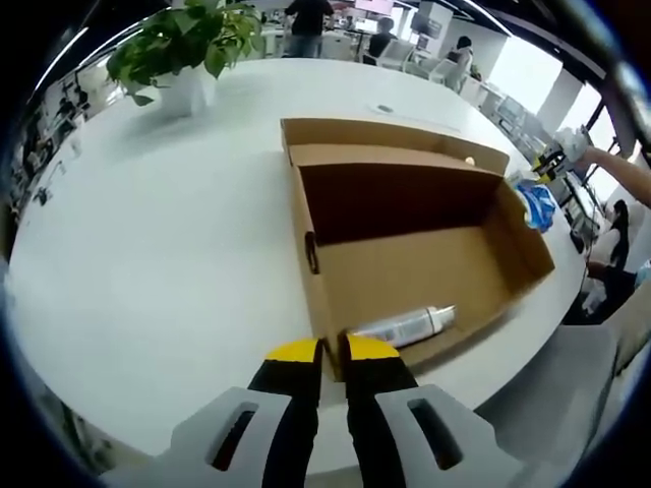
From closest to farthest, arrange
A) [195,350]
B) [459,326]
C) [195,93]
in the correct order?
[195,350]
[459,326]
[195,93]

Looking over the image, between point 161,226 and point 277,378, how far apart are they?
25.1cm

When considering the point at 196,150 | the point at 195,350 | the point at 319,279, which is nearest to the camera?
the point at 319,279

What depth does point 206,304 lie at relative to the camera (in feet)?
0.579

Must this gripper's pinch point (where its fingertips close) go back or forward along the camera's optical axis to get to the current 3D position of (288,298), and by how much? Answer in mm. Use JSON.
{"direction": "forward", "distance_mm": 70}

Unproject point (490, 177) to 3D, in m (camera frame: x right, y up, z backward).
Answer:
(0.214, 0.088, -0.225)

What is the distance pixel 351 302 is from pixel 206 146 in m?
0.332

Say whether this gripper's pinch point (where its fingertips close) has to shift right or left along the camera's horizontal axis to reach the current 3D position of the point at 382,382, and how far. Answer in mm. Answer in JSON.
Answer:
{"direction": "right", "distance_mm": 21}

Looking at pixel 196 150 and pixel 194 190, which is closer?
pixel 194 190

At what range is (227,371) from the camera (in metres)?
0.149

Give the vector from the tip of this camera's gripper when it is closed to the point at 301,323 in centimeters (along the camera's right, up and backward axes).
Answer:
(-2.6, -2.4, -6.1)

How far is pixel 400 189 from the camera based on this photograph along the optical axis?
0.205 m

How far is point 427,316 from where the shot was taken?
0.175 metres

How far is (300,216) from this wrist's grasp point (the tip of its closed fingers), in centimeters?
7.6

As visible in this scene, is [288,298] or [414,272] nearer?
[288,298]

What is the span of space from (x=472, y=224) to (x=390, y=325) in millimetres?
230

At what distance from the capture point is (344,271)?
214mm

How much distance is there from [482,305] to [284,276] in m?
0.242

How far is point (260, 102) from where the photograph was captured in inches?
15.47

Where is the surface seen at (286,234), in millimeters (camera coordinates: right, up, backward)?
(-51, 8, -230)

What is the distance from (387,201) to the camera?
0.217 m

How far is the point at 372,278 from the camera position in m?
0.216

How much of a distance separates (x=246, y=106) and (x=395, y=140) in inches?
12.91

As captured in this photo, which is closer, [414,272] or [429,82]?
[414,272]

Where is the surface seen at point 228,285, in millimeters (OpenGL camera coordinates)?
(-103, -42, -190)

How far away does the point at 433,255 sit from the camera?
24.3cm

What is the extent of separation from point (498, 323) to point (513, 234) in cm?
12.7
